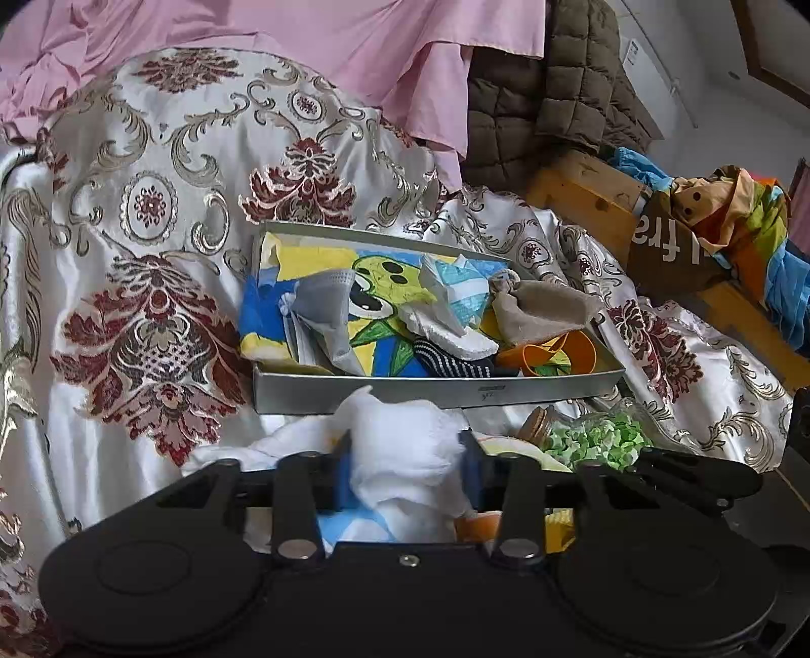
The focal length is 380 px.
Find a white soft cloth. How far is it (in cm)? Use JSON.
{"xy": [474, 345], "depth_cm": 32.0}
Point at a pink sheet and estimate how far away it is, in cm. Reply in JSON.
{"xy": [400, 55], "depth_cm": 71.2}
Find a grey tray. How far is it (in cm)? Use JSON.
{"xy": [277, 394], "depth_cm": 22.0}
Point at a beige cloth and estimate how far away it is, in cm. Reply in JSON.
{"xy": [552, 312], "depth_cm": 37.8}
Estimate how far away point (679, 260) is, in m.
0.501
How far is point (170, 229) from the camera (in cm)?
31.1
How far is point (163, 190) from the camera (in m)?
0.303
